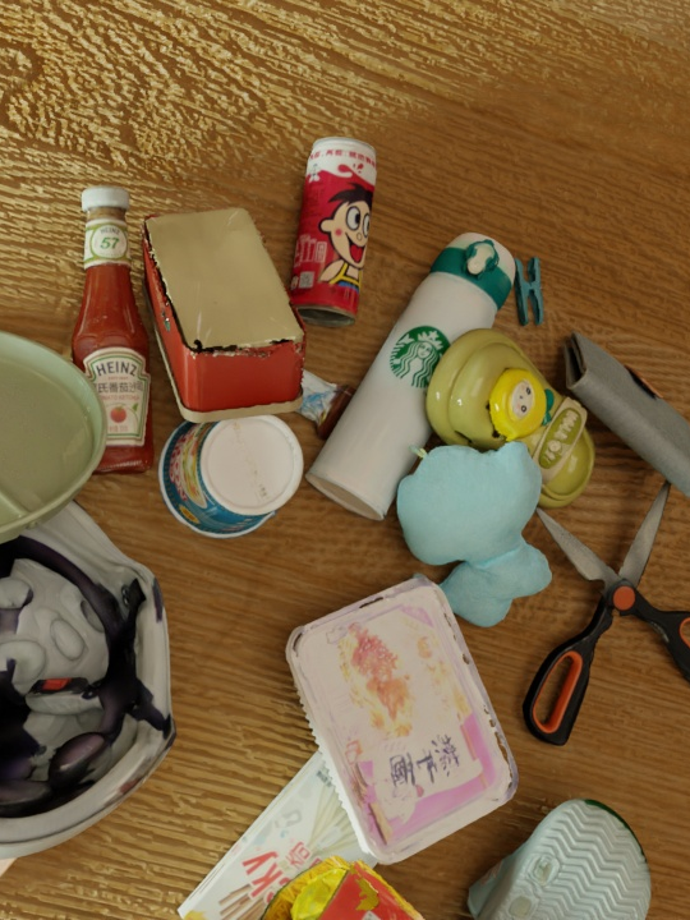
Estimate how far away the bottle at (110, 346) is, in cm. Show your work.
Opposite edges: (101, 185), (116, 473)
Physical size parallel to the image plane ≈ 20.7 cm
Size in the image = √((116 − 101)² + (473 − 185)²) = 288 px
Focal length ≈ 1170 px
Depth = focal length × physical size ÷ size in the image = 1170 × 20.7 ÷ 288 = 84.1 cm
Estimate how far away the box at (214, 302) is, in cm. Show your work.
Opposite edges: (222, 209), (222, 420)
Physical size parallel to the image plane ≈ 14.4 cm
Size in the image = 420 − 209 = 211 px
Depth = focal length × physical size ÷ size in the image = 1170 × 14.4 ÷ 211 = 79.8 cm
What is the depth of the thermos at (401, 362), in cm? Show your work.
Opposite edges: (495, 239), (340, 505)
Physical size parallel to the image plane ≈ 23.0 cm
Size in the image = √((495 − 340)² + (505 − 239)²) = 308 px
Depth = focal length × physical size ÷ size in the image = 1170 × 23.0 ÷ 308 = 87.4 cm
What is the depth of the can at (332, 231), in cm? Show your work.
Opposite edges: (347, 137), (320, 325)
Physical size parallel to the image plane ≈ 14.3 cm
Size in the image = √((347 − 320)² + (325 − 137)²) = 190 px
Depth = focal length × physical size ÷ size in the image = 1170 × 14.3 ÷ 190 = 88.1 cm
